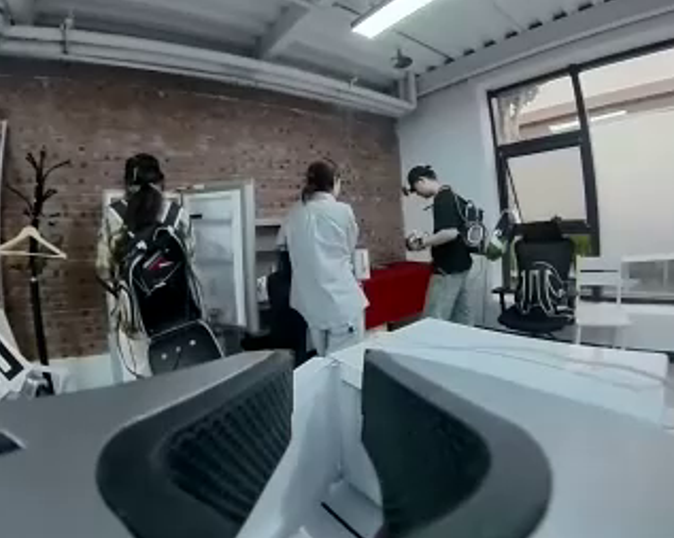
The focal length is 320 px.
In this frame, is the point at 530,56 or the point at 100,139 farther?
the point at 530,56

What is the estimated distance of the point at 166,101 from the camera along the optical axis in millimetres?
2213

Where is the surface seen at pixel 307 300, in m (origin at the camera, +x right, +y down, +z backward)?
(-0.152, 0.166, -1.662)

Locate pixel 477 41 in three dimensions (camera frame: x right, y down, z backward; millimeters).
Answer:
(1429, -2186, -2500)

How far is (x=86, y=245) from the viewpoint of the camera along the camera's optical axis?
79.60 inches

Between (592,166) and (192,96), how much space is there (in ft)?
12.227

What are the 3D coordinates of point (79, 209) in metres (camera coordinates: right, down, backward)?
(-1.897, -0.354, -1.957)

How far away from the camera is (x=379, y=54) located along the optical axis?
2.793 meters

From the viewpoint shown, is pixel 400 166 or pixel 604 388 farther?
pixel 400 166

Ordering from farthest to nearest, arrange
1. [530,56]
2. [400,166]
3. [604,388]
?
1. [400,166]
2. [530,56]
3. [604,388]

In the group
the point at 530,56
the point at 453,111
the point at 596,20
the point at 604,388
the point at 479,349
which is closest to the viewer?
the point at 604,388

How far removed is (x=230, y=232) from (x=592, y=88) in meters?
3.410

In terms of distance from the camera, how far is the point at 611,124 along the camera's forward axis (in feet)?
7.272

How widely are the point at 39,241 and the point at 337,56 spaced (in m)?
3.026

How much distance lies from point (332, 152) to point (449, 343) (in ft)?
10.076

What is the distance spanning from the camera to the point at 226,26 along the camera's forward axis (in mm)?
2118

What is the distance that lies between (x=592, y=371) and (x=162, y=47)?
274.6 centimetres

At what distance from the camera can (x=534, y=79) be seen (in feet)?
8.709

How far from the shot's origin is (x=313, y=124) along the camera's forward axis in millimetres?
3102

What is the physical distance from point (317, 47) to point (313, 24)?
0.418 metres

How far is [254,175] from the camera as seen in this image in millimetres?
2785

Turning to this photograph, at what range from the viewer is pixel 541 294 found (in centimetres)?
232.0

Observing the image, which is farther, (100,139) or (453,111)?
(453,111)
